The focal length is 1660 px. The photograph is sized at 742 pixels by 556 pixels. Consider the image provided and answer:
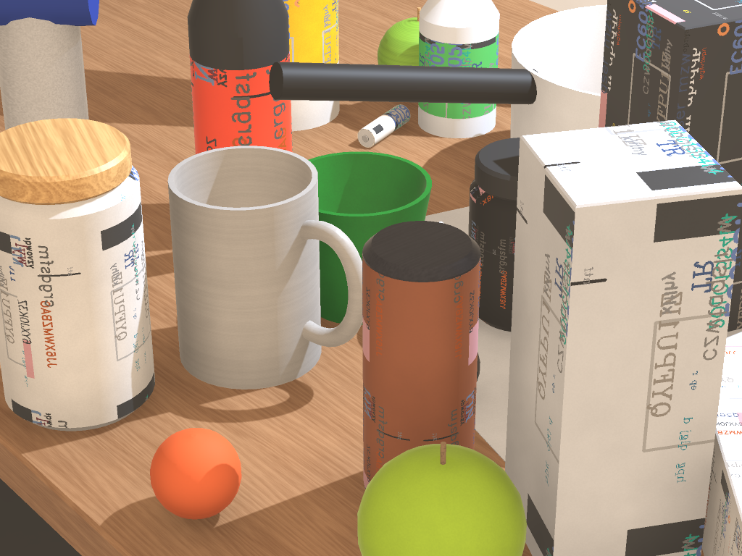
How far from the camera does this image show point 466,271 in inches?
28.52

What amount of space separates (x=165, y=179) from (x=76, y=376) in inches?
12.00

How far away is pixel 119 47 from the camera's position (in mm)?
1320

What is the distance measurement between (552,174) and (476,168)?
23.7cm

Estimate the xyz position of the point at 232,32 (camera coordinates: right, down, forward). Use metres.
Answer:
(-0.080, -0.142, 0.959)

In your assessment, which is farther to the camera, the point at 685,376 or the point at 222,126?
the point at 222,126

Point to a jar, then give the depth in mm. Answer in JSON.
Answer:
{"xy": [72, 276], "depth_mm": 797}

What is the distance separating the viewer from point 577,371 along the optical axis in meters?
0.680

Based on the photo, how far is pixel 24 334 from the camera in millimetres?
816

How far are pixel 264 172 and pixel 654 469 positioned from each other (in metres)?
0.294

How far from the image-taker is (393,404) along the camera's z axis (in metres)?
0.752

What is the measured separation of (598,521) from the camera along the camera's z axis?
0.721 meters

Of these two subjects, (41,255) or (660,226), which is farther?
(41,255)

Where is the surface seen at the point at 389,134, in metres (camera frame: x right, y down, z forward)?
(0.013, -0.101, 1.164)

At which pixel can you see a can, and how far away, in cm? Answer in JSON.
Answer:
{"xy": [419, 339], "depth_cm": 73.2}

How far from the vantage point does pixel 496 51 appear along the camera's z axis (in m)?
1.152

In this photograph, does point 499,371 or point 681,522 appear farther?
point 499,371

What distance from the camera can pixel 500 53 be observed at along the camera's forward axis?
1.307m

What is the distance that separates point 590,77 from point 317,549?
49.5 centimetres
